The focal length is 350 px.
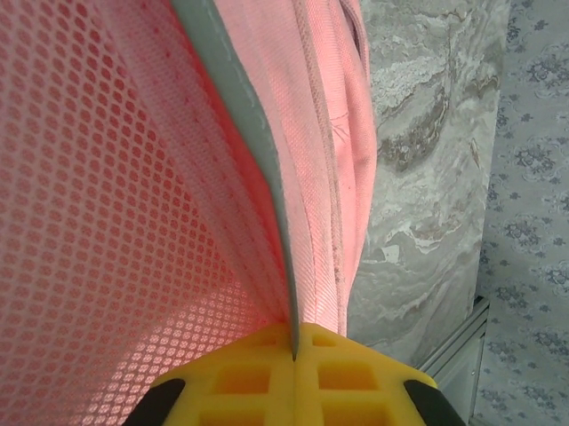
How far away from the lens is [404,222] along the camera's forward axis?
0.35 metres

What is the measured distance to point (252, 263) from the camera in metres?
0.09

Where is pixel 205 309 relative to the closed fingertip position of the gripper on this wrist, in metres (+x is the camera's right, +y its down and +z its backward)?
(-0.023, -0.008, -0.004)

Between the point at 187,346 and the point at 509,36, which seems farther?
the point at 509,36

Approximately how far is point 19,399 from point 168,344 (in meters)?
0.03

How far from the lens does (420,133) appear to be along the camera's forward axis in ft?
1.09

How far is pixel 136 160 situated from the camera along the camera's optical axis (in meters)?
0.08

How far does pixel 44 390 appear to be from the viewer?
0.244 ft

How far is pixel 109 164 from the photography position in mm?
78

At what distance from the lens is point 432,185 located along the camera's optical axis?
1.219 ft

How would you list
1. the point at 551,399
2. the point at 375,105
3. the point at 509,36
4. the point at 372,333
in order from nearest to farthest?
the point at 375,105
the point at 372,333
the point at 509,36
the point at 551,399

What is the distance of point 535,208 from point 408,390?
0.54m

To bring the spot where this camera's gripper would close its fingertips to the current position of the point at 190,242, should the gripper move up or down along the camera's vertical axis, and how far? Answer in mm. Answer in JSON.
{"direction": "up", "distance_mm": 27}

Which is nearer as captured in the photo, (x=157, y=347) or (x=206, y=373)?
(x=206, y=373)

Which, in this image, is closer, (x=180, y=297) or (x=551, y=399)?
(x=180, y=297)

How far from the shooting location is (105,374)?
0.08 metres

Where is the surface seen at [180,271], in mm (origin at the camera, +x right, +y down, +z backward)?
(-27, 15, -92)

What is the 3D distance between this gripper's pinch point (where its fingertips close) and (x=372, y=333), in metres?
0.30

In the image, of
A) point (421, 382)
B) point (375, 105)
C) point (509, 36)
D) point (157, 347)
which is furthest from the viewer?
point (509, 36)

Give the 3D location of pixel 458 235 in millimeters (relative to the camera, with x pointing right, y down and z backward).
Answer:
(225, 29, -444)

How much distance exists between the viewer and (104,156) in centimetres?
7.7

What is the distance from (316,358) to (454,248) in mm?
434

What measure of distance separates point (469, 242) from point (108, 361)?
1.609 ft

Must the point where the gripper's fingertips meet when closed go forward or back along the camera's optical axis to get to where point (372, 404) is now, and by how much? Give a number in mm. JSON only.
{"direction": "back", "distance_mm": 34}

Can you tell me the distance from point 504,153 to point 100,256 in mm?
557

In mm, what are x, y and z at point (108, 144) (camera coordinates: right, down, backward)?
(-39, -15, -77)

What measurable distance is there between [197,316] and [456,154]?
0.38 m
